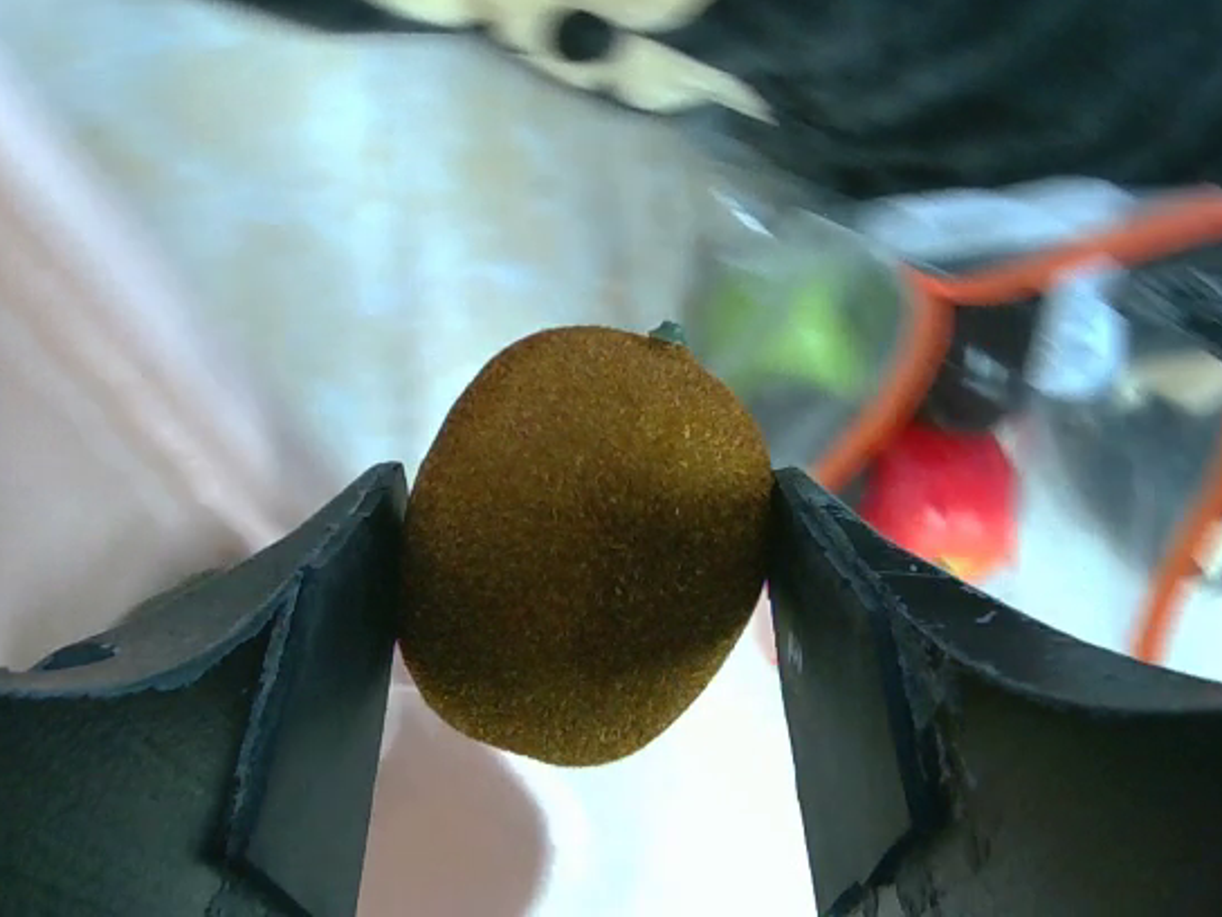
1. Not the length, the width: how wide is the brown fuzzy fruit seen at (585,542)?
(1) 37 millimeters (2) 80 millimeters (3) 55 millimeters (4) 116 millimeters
3
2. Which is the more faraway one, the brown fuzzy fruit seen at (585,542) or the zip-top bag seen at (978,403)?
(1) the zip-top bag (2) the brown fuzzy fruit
1
